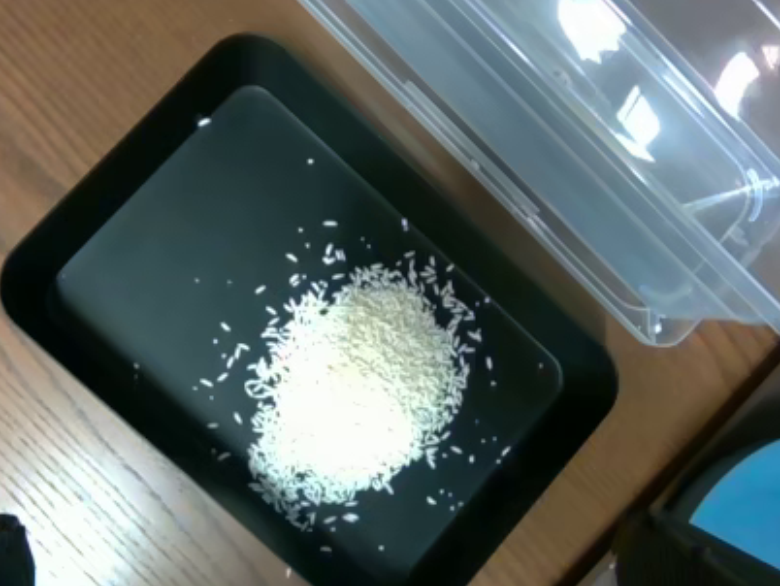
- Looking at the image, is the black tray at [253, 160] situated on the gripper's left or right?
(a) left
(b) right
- (a) left
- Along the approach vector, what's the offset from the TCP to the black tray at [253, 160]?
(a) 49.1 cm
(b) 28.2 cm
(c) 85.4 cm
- (b) 28.2 cm
